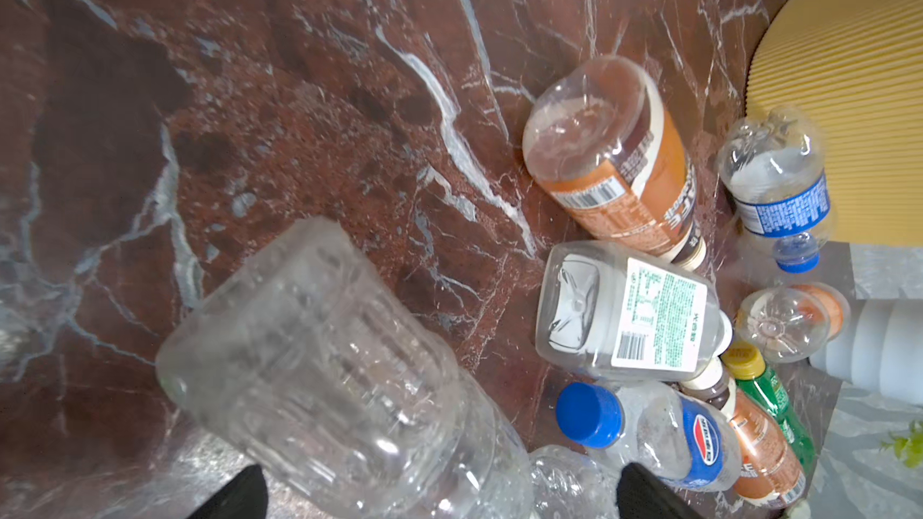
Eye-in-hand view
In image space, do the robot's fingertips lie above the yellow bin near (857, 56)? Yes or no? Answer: No.
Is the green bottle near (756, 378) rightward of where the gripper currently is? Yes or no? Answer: yes
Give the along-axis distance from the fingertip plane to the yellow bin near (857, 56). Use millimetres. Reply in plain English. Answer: The remaining forward travel before the fingers are even with the yellow bin near (857, 56) is 245 mm.
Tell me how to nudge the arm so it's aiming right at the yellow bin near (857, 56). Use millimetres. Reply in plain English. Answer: Aiming the tool tip at the yellow bin near (857, 56) without moving forward requires 314 mm to the right and 105 mm up.
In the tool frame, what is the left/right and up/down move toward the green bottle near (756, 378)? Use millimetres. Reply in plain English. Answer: The sideways and vertical offset from the gripper's axis to the green bottle near (756, 378) is 294 mm to the right and 140 mm down.
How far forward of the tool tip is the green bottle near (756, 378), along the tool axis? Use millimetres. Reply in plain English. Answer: Only counting the approach direction, the green bottle near (756, 378) is forward of the fingertip plane by 194 mm.
